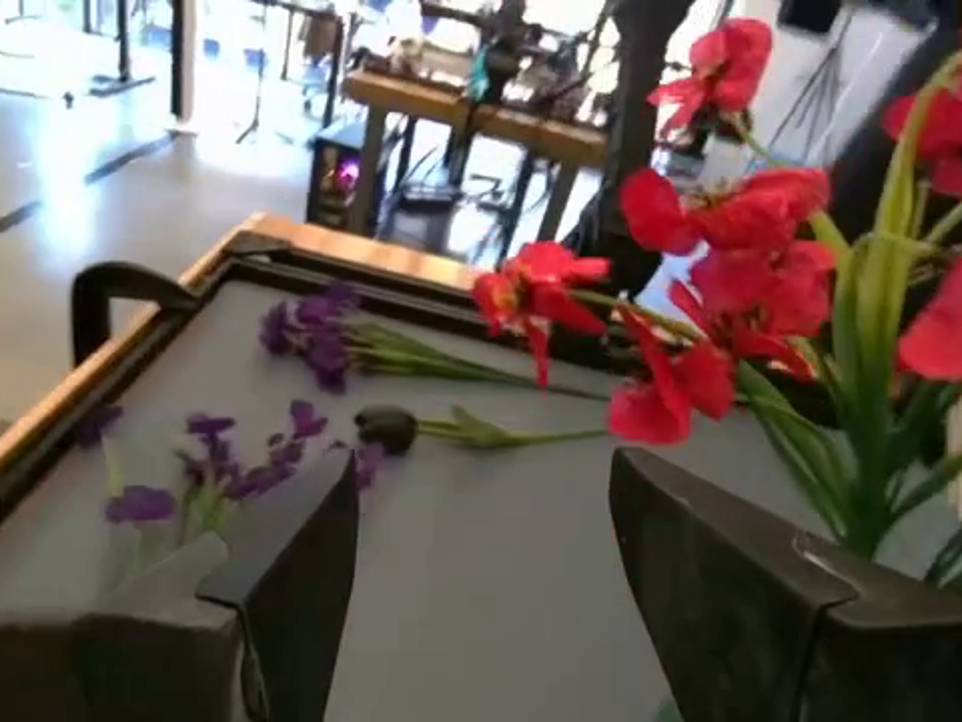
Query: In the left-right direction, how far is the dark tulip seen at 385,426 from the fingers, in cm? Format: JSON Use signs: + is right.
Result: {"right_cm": -4.1}
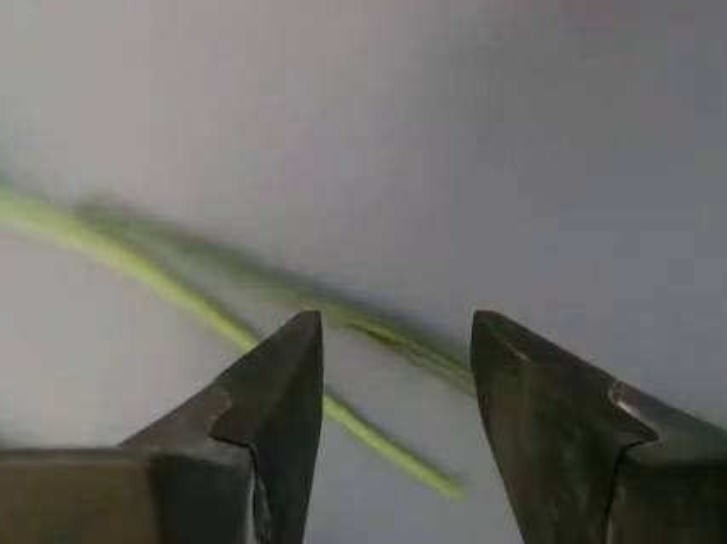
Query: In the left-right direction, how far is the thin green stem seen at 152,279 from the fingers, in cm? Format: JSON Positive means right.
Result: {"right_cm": -6.5}
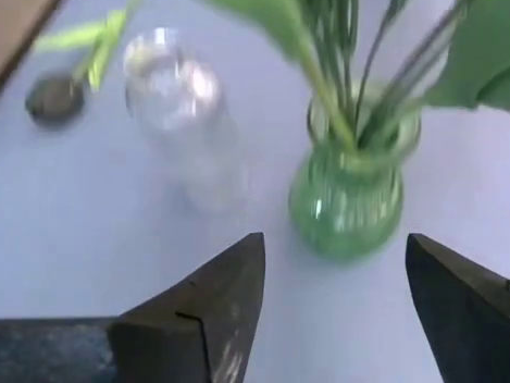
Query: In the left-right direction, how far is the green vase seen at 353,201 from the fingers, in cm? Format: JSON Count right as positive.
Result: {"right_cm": 1.5}
